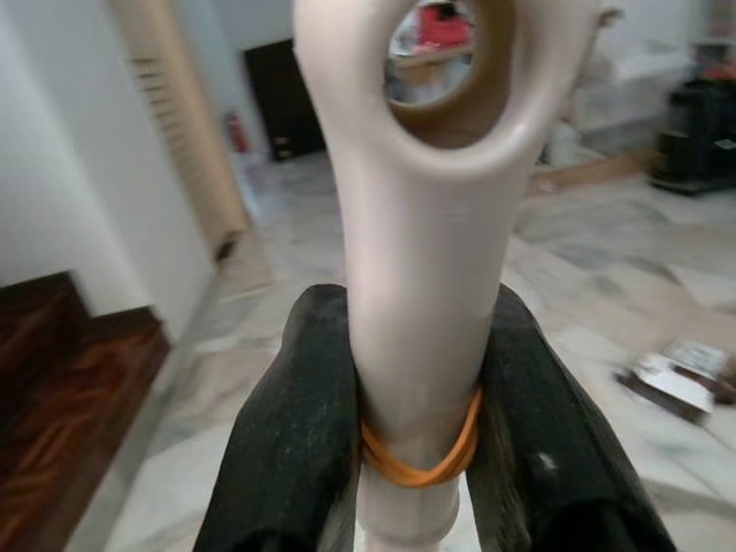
- Give me the depth of the point at (674, 452). Give it in centimetres.
- 90 cm
- the depth at the point at (674, 470), in centimetres?
- 87 cm
- What is the depth value of the point at (338, 54), in centimetres?
- 7 cm
- Taking depth into account, what's the distance between the point at (674, 470) and the point at (514, 31), in centimetres?
- 105 cm
- Range to the point at (365, 328), in centimetres?
- 6 cm
- distance from camera to the point at (514, 31), in centimetres?
- 7 cm
- So how far is the point at (398, 431) from the point at (358, 423), in centimetres?
- 1 cm
- Tell me the distance from the viewpoint to the point at (398, 431). Give it in centimetres.
- 7 cm
